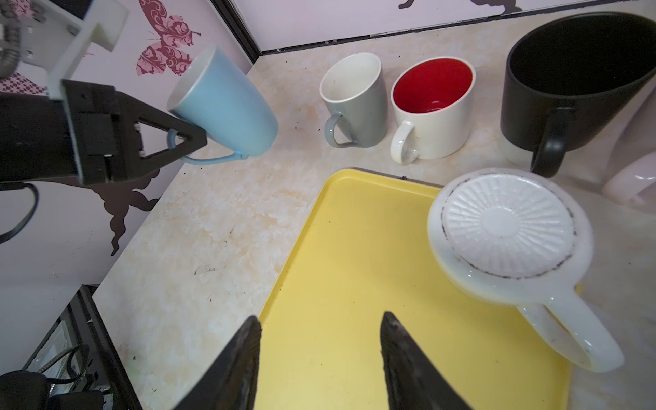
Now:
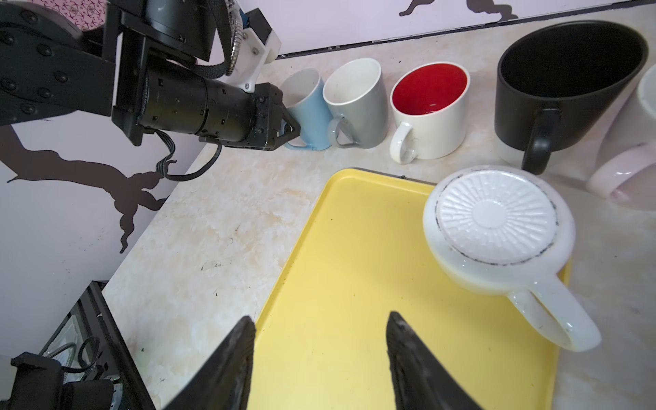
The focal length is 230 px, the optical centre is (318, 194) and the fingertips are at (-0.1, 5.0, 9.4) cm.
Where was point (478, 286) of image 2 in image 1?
[488, 299]
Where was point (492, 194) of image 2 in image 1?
[503, 200]
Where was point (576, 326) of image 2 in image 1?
[596, 345]
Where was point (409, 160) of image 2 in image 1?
[411, 160]
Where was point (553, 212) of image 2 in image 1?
[570, 220]
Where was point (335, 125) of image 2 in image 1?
[333, 124]
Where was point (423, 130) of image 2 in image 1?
[425, 129]
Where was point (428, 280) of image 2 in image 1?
[432, 287]
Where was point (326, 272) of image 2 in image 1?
[324, 277]
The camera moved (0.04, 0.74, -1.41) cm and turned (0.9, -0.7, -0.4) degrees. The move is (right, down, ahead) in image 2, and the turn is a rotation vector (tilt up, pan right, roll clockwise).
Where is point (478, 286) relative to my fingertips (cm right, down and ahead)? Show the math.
Match in image 1: (488, 299)
Lens distortion: small
Corrected for the turn = (488, 299) rotated by (-0.9, 0.7, 0.4) degrees = (493, 306)
Disparity in y = 306 - 286 = 20 px
Pixels from centre = 306 - 194 = 112 px
Depth = (focal length * move down - pixels from centre * move ahead) / disparity = (230 * 0.74 - 112 * (-1.41)) / 20 = (170.2 - (-157.92)) / 20 = 328.12 / 20 = 16.4 cm
Right of the camera: about 11.4 cm
Down from the camera: about 6.1 cm
Offset = (right, down, depth) - fingertips = (11.4, 6.1, 16.4) - (-0.1, 5.0, 9.4) = (11.5, 1.1, 7.0) cm
Would closing now pinch that exact spot? no
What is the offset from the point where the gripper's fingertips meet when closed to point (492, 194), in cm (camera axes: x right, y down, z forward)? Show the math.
Match in image 1: (503, 200)
Lens distortion: small
Corrected for the turn = (503, 200) rotated by (-0.9, 0.7, 0.4) degrees = (508, 205)
Disparity in x = 508 - 492 = 16 px
Pixels from centre = 508 - 318 = 190 px
Depth = (focal length * move right - pixels from centre * move ahead) / disparity = (230 * 0.04 - 190 * (-1.41)) / 16 = (9.2 - (-267.9)) / 16 = 277.1 / 16 = 17.3 cm
Right of the camera = (x - centre x) * depth / focal length = (492 - 318) * 17.3 / 230 = 13.1 cm
Down from the camera = (y - centre y) * depth / focal length = (194 - 194) * 17.3 / 230 = 0.0 cm
Offset = (right, down, depth) - fingertips = (13.1, 0.0, 17.3) - (-0.1, 5.0, 9.4) = (13.2, -5.0, 7.9) cm
Would closing now pinch that exact spot? no
